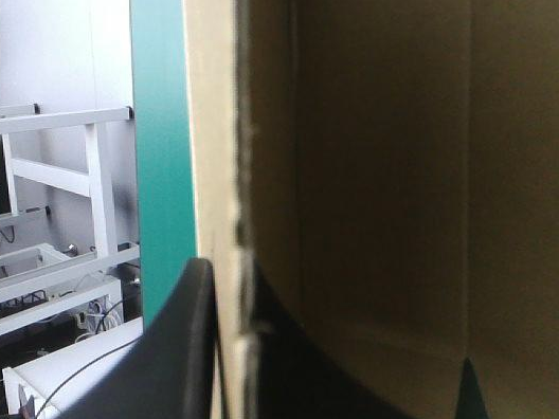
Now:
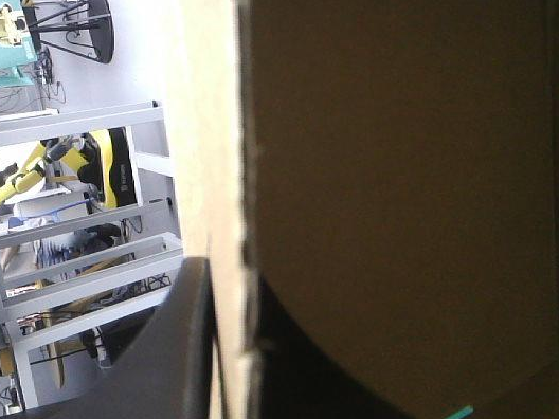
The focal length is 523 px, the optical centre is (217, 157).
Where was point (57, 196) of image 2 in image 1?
out of view
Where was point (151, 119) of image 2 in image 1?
[33, 127]
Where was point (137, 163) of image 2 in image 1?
[13, 170]
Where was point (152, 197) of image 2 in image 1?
[29, 206]
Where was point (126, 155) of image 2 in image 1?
[1, 160]
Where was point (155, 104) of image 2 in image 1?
[37, 108]
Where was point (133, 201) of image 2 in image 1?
[7, 210]
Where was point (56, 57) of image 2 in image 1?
out of view
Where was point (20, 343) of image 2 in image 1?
out of view
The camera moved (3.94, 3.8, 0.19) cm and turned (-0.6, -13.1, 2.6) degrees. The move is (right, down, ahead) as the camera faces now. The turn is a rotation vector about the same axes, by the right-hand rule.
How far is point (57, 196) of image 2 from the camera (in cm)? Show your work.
Same point in image 1: out of view, so can't triangulate
Depth by eye: about 390.1 cm
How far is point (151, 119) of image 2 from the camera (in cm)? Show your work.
Same point in image 1: (33, 127)
Lens distortion: small
Corrected for the turn = (33, 127) rotated by (0.6, 13.1, -2.6) degrees = (158, 128)
Shift in y = 128 - 119 = 9 px, too small to triangulate
Depth by eye: about 194.2 cm
